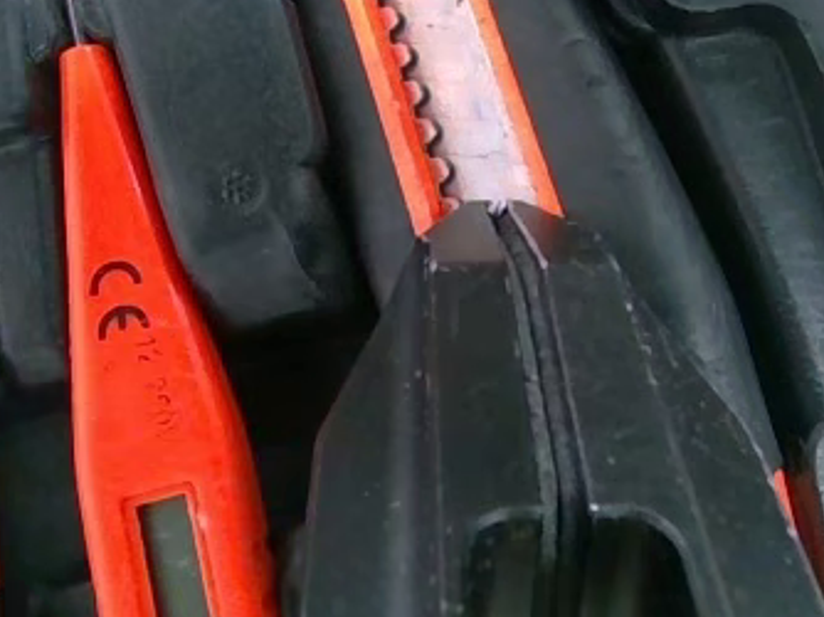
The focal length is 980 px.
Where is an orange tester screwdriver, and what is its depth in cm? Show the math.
Pixel: (164, 467)
Edge pixels: (71, 398), (222, 373)
Span in pixels = √((222 - 71)² + (398 - 373)²) = 153 px
Real span ≈ 1.5 cm
Distance from the camera = focal length · real span / span in pixels = 980 · 1.5 / 153 = 9.6 cm
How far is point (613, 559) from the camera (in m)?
0.061
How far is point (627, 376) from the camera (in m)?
0.069
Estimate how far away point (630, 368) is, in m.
0.070
